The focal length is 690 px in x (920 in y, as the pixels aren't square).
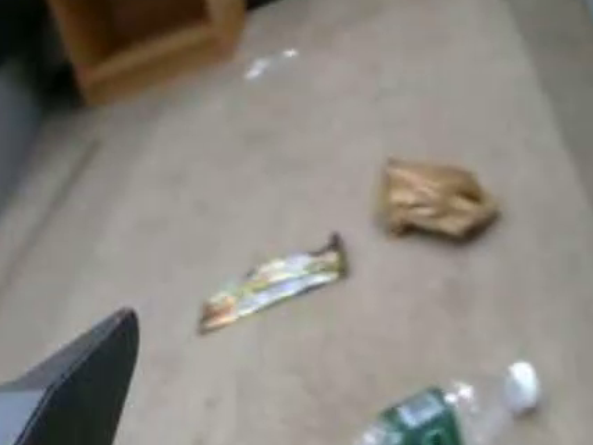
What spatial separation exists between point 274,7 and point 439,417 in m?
1.534

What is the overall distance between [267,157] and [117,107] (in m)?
0.696

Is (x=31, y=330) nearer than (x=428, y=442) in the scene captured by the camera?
No

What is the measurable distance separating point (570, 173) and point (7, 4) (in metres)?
1.416

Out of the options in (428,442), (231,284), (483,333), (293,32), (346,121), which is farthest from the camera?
(293,32)

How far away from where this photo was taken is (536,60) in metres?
1.138

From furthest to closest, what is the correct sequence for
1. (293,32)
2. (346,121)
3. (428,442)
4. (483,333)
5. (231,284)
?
1. (293,32)
2. (346,121)
3. (231,284)
4. (483,333)
5. (428,442)

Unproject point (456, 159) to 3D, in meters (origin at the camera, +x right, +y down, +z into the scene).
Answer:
(0.238, -0.070, 0.999)

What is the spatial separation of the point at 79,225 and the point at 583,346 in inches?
38.05

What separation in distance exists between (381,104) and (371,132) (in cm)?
8.0

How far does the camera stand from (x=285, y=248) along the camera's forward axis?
996mm

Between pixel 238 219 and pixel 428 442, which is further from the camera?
pixel 238 219

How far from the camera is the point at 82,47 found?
1833 millimetres

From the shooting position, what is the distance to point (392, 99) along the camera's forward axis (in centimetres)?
123.5

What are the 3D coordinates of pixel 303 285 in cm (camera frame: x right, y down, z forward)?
(1.2, 6.2, 90.2)

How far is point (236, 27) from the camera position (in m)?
1.874

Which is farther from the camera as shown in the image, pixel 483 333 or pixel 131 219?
pixel 131 219

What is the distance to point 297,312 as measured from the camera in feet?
2.850

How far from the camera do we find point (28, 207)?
1482mm

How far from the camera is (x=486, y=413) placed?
0.619 metres

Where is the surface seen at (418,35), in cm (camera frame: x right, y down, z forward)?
(25.8, -29.3, 142.0)

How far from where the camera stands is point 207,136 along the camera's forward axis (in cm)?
141.7

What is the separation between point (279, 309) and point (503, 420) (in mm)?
350
